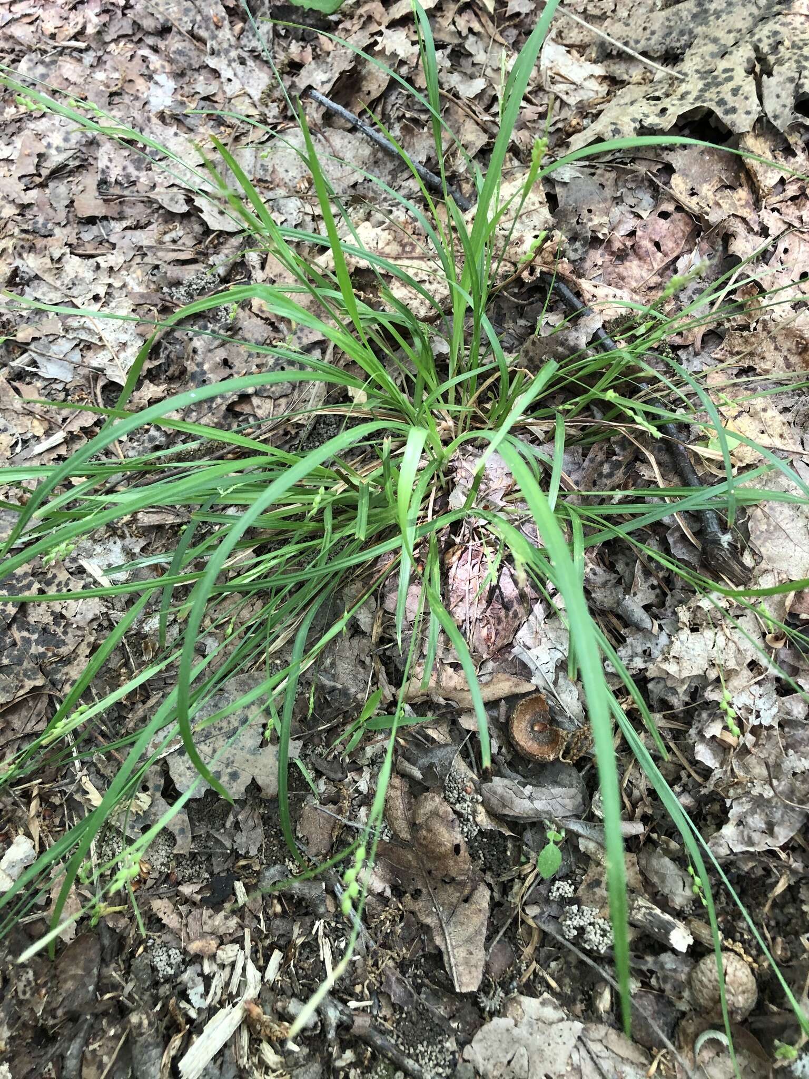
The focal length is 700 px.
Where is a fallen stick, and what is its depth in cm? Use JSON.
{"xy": [388, 148], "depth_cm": 26.7}
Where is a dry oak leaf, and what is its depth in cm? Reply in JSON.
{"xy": [456, 927], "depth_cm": 20.1}
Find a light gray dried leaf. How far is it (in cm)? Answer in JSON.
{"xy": [235, 752], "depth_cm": 22.4}
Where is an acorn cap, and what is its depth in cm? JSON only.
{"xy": [536, 731], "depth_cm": 21.2}
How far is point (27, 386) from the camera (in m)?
0.271
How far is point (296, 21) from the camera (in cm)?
28.9
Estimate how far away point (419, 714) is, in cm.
21.8
